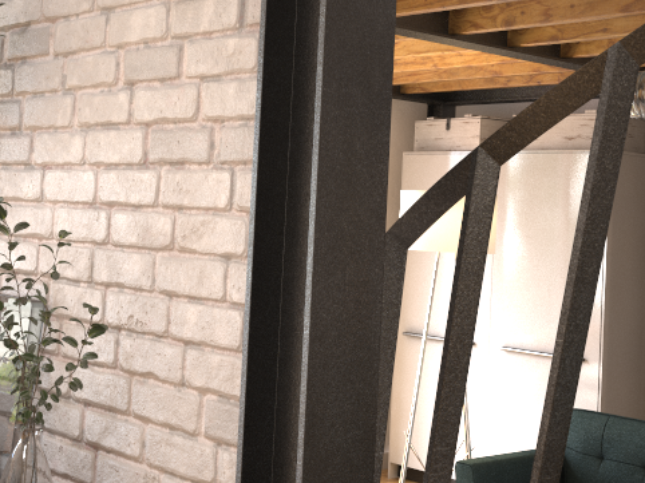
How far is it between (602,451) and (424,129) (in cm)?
275

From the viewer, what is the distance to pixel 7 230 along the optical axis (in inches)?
81.4

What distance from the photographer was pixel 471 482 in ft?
16.3

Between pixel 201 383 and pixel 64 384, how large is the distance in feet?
1.39

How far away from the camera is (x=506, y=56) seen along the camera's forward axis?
5.44m

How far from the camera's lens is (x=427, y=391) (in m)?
7.16

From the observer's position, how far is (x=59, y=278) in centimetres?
223

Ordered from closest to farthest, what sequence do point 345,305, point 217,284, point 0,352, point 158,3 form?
point 345,305
point 217,284
point 158,3
point 0,352

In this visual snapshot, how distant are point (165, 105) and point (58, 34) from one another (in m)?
0.41

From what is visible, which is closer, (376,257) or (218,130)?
(376,257)

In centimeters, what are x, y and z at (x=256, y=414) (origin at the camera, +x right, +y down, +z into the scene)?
(-9, 24, 166)

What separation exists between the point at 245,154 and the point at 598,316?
15.6ft

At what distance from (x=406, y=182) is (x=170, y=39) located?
540 centimetres

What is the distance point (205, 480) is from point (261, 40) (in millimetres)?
696

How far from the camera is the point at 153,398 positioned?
1.98m

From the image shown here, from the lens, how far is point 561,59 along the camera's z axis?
551 centimetres

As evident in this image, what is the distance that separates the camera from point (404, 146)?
768 centimetres

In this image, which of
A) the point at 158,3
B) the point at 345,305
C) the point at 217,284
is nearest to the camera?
the point at 345,305

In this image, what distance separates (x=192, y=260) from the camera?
1916mm

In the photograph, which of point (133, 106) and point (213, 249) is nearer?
point (213, 249)

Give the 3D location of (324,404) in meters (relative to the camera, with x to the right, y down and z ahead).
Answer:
(0.00, 0.21, 1.58)

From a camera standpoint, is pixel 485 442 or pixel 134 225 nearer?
pixel 134 225

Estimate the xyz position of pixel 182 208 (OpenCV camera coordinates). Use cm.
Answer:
(-23, -6, 194)
